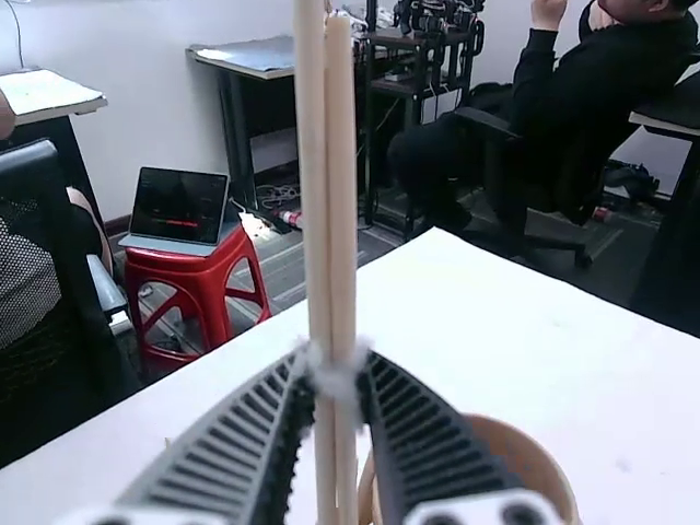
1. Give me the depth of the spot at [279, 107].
231 cm
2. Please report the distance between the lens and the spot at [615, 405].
46 cm
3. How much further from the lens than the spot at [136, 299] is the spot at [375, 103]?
82 cm
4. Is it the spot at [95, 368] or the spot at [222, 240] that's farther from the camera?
The spot at [222, 240]
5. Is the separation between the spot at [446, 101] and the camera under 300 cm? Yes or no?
Yes
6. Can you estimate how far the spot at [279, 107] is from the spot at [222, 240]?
118 cm
